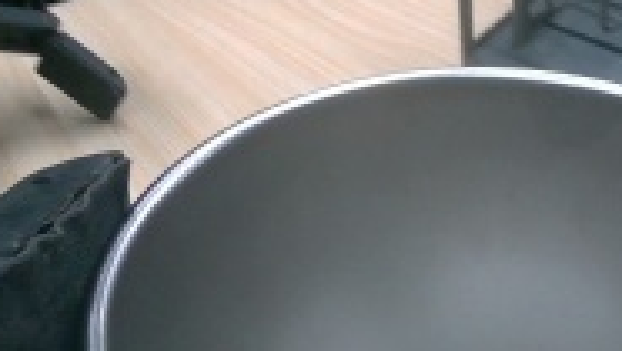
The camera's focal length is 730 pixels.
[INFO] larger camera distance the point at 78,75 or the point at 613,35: the point at 78,75
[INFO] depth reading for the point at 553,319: 4.4 inches
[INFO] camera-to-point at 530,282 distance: 4.5 inches
